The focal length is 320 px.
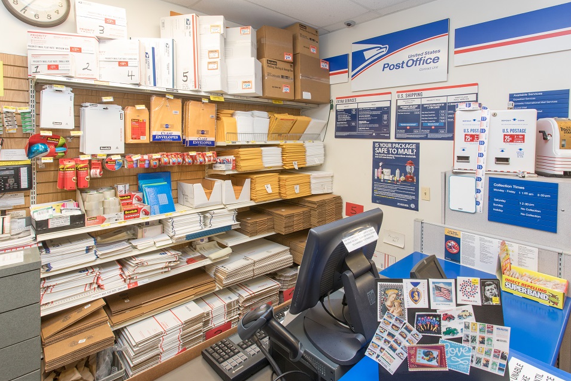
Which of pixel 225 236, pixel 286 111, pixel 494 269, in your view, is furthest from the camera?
pixel 286 111

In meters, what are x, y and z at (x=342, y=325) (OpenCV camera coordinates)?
(0.25, 0.60, 1.40)

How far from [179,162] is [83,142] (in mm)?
648

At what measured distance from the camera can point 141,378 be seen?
2146 millimetres

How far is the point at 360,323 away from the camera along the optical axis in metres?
1.26

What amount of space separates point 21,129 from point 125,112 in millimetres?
612

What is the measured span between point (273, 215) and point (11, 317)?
79.6 inches

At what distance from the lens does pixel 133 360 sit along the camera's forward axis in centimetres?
214

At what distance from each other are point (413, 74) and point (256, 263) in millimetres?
2195

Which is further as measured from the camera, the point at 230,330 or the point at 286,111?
the point at 286,111

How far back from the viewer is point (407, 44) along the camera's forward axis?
2833 mm

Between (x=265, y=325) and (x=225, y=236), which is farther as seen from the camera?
(x=225, y=236)

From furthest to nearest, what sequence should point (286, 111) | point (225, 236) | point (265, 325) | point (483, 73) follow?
1. point (286, 111)
2. point (225, 236)
3. point (483, 73)
4. point (265, 325)

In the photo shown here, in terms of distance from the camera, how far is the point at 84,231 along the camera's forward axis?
1982 mm

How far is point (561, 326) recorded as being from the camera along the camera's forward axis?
143 centimetres

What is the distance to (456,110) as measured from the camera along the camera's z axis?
2.07 m

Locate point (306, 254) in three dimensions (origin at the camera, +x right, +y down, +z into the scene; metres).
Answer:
(0.08, 0.24, 1.19)

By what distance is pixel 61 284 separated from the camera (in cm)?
197

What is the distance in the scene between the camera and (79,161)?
2.11 metres

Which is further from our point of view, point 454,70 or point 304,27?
point 304,27

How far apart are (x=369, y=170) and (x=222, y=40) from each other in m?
1.80

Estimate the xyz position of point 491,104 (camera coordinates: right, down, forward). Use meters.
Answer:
(1.56, -0.65, 2.40)

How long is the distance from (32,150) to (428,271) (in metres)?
2.35
